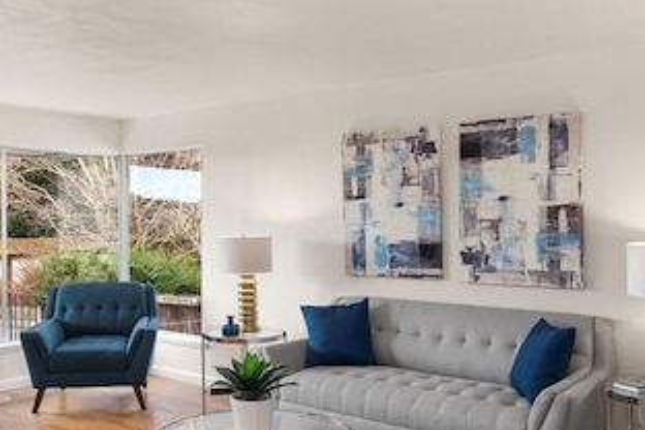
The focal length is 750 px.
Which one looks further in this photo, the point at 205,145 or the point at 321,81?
the point at 205,145

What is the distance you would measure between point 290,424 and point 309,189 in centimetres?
246

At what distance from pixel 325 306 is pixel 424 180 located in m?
1.06

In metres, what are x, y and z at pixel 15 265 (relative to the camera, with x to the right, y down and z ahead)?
(-2.67, 0.44, 6.38)

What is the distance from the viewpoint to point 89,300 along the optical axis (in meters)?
5.90

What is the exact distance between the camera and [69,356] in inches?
204

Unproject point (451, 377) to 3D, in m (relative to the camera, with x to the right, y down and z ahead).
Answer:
(0.77, 0.98, 4.48)

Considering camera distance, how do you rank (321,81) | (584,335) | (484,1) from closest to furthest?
(484,1) < (584,335) < (321,81)

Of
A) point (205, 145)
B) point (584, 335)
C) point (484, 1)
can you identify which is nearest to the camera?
point (484, 1)

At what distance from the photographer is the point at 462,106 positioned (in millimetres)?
4855

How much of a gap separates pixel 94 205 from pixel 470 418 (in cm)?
443

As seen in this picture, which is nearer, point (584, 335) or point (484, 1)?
point (484, 1)

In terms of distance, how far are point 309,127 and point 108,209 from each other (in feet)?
7.92

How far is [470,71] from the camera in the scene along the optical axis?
483 centimetres

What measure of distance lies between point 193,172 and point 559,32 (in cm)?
354

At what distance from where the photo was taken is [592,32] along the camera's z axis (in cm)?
391

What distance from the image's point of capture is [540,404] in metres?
3.52

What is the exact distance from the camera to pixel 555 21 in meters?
3.71

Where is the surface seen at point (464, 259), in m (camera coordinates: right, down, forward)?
(0.89, 0.29, 4.79)

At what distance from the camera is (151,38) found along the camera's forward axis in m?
3.90

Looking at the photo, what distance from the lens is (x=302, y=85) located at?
5.30 metres

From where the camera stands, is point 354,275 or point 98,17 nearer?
point 98,17

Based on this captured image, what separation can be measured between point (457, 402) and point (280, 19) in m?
2.08
